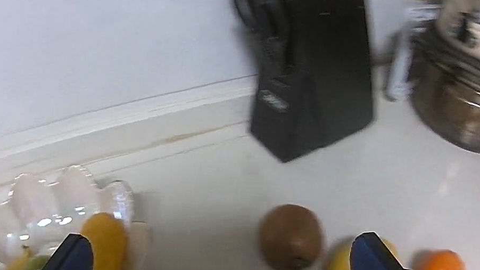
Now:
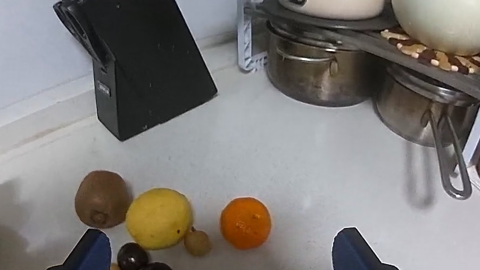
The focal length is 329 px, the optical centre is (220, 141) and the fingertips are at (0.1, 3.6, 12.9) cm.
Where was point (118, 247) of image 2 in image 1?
out of view
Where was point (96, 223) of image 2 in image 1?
[289, 269]
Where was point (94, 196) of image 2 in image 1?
[295, 239]
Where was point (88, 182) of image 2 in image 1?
[281, 219]
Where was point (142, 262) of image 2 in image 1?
out of view
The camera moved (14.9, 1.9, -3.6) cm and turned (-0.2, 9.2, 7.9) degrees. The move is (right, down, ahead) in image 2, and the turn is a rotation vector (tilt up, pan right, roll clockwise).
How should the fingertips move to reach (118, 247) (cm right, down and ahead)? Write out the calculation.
Match in image 1: out of view, so can't triangulate
Estimated depth ~ 29.9 cm
Right of the camera ~ -10.0 cm
Down from the camera ~ 10.4 cm
From the fingertips = (right, down, depth) - fingertips = (-10.0, 10.4, 29.9) - (0.1, 3.6, 12.9) = (-10.1, 6.8, 17.0) cm
Is that point where the fingertips would close? no
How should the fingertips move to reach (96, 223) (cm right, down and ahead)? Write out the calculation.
Match in image 1: (289, 269)
Lens distortion: too large to triangulate
Estimated depth ~ 29.7 cm
Right of the camera ~ -12.1 cm
Down from the camera ~ 8.0 cm
From the fingertips = (right, down, depth) - fingertips = (-12.1, 8.0, 29.7) - (0.1, 3.6, 12.9) = (-12.2, 4.4, 16.8) cm
Is that point where the fingertips would close? no
